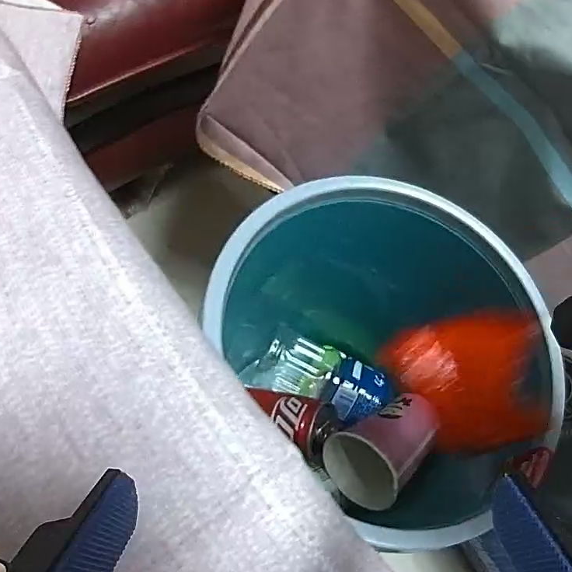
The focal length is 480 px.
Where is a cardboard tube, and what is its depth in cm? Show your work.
Pixel: (380, 459)
Edges: (366, 416), (404, 485)
Apparent size = sqrt((404 - 366)**2 + (485 - 416)**2) = 79 px
Real size ~ 6.1 cm
Distance from the camera = focal length * real size / apparent size = 480 * 6.1 / 79 = 37.1 cm
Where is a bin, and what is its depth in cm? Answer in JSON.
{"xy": [232, 280], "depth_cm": 25.9}
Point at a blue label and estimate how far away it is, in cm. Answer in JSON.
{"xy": [363, 390], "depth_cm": 42.1}
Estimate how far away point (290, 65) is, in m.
0.329
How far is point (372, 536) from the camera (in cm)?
21.9
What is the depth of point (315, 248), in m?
0.348
